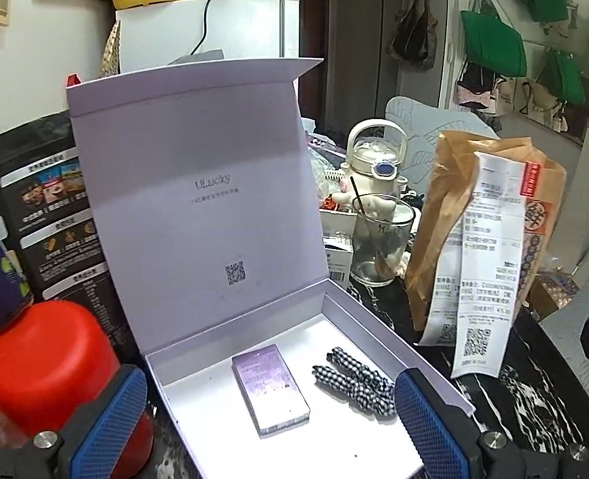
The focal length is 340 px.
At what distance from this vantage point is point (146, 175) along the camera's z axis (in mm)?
264

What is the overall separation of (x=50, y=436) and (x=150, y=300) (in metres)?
0.23

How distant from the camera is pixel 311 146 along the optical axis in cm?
79.2

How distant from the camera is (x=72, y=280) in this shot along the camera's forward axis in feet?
0.80

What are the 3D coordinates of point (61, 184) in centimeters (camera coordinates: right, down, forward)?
(-18.9, -5.0, 22.8)

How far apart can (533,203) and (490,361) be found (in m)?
0.19

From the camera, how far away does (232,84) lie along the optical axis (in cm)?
29.3

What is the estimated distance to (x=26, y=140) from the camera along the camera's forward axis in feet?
0.66

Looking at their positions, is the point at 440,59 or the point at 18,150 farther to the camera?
the point at 440,59

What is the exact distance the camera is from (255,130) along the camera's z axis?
0.32m

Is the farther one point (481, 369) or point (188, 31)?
point (188, 31)

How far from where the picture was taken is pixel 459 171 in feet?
1.05

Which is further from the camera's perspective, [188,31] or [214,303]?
[188,31]

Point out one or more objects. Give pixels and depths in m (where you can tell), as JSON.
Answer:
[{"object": "small purple carton", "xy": [272, 390], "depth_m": 0.300}, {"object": "red canister", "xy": [49, 376], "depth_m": 0.149}, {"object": "black-and-white checked hair tie", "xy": [357, 383]}, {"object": "glass", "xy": [379, 244]}]

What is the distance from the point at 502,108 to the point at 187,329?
2.24 meters

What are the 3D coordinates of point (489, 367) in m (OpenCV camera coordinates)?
(0.234, 0.143, 0.330)

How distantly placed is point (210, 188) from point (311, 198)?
11.3cm

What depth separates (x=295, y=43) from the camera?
86.2cm
